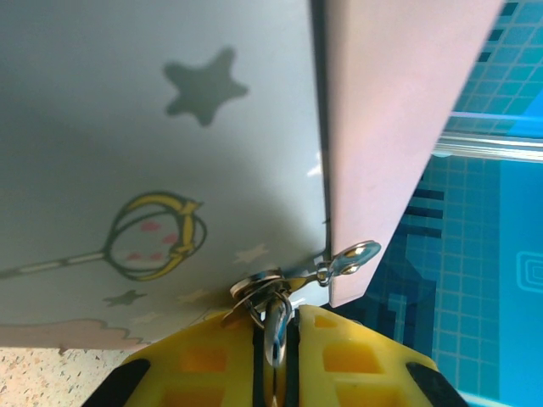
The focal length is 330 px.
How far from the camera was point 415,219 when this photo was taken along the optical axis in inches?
27.96

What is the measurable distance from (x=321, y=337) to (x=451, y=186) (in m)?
0.755

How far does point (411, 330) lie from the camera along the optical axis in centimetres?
63.6

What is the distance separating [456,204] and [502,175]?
0.393 ft

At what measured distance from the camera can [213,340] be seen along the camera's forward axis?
0.072m

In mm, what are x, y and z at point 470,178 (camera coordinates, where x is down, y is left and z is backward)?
(-54, -436, -717)

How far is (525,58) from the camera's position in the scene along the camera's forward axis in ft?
1.722

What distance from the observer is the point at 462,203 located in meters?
0.702

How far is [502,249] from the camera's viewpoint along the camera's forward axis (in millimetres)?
654

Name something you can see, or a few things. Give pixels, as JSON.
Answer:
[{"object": "hasp", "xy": [349, 259]}, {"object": "tin", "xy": [153, 153]}]

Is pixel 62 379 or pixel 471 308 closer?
pixel 62 379

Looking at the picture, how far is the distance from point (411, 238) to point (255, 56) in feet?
2.432

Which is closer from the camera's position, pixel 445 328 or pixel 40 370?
pixel 40 370

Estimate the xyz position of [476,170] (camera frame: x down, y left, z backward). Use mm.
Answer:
(-71, -451, -720)

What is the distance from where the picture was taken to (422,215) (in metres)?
0.709

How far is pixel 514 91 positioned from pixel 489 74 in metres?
0.067

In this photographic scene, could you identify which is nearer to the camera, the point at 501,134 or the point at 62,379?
the point at 62,379

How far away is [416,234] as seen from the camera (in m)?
0.698
